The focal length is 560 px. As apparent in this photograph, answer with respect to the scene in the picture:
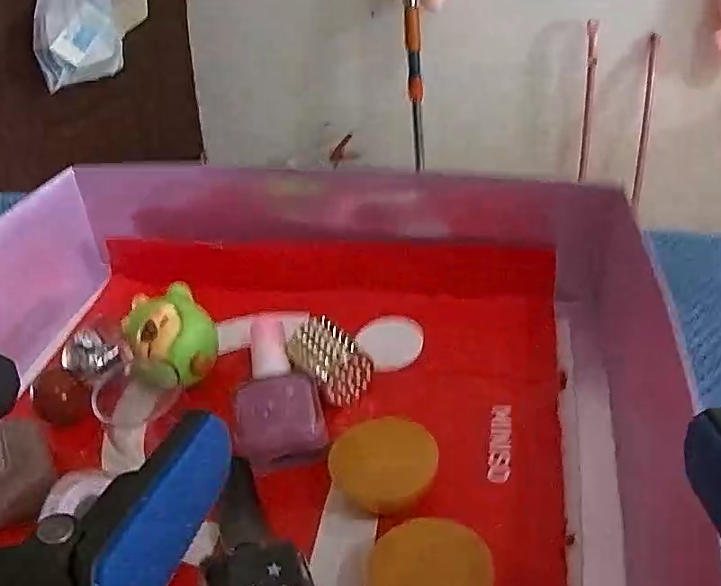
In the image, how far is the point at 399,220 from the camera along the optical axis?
26.5 centimetres

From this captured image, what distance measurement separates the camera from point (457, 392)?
22.5cm

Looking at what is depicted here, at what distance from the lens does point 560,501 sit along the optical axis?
6.90 inches

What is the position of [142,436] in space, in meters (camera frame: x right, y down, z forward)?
(-0.096, 0.062, 0.223)

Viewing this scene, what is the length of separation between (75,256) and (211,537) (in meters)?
0.213

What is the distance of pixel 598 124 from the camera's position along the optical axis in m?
1.203

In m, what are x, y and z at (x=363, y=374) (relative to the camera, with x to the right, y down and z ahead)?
(0.001, 0.034, 0.229)

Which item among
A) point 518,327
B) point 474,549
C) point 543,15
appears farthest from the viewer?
point 543,15

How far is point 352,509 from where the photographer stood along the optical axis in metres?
0.187

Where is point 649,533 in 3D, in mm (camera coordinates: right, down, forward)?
(82, 73, 137)

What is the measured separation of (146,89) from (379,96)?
0.598 meters

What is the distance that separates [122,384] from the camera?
0.805 feet

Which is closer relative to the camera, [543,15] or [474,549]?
[474,549]

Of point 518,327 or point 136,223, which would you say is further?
point 136,223

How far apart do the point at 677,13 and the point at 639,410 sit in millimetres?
1231

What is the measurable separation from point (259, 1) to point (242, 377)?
1302 millimetres

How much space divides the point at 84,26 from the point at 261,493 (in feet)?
3.258

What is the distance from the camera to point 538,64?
1167 millimetres

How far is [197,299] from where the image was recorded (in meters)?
0.296

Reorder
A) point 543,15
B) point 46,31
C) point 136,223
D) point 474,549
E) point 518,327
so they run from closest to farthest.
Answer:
point 474,549
point 518,327
point 136,223
point 46,31
point 543,15

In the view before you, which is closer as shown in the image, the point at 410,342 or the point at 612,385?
the point at 612,385

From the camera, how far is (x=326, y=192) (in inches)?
10.53

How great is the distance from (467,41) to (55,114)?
0.935 m
